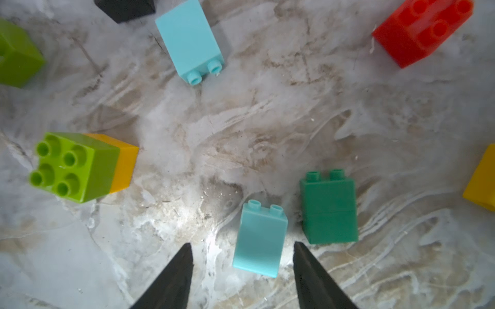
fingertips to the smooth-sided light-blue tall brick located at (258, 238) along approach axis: 1.8cm.
